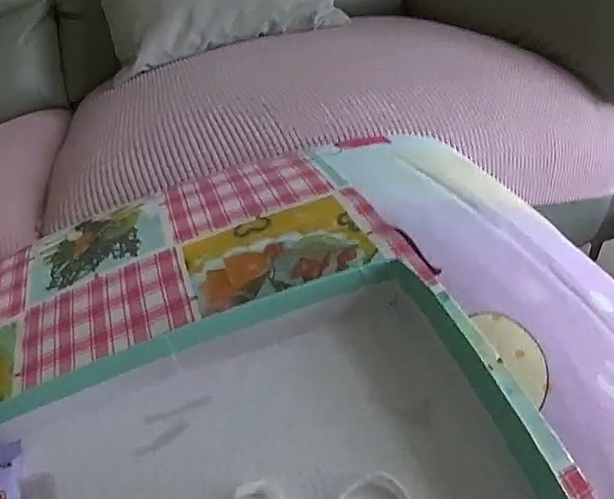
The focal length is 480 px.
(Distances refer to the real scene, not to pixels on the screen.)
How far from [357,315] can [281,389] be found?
0.181 ft

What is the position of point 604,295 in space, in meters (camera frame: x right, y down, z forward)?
(0.182, 0.018, 0.259)

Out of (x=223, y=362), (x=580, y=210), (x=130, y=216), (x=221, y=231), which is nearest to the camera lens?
(x=223, y=362)

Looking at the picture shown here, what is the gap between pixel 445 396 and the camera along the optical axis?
20.1cm

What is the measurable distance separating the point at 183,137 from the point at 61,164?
0.20 meters

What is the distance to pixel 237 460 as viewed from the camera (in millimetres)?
195

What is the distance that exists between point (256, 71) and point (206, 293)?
0.43 meters

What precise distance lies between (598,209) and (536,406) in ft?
2.03

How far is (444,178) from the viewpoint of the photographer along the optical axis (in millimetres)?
369

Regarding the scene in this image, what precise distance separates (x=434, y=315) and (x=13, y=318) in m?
0.29

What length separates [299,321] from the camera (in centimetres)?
24.0

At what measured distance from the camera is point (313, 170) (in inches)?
15.26

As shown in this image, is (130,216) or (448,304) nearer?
(448,304)

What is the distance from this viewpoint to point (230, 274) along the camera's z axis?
29.9cm

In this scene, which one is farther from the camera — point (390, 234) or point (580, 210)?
point (580, 210)

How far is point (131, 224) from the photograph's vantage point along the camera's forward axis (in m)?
0.37

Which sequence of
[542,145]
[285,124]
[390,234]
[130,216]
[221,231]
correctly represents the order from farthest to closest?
1. [542,145]
2. [285,124]
3. [130,216]
4. [221,231]
5. [390,234]

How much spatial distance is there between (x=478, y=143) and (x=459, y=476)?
1.433 ft

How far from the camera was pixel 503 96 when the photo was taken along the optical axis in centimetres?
55.8

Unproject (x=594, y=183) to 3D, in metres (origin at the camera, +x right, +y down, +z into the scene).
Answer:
(0.416, -0.124, 0.627)

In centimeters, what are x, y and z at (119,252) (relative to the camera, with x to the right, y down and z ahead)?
(-13.8, -0.4, 34.0)

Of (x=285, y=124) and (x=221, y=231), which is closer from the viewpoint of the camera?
(x=221, y=231)

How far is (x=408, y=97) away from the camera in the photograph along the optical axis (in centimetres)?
53.2
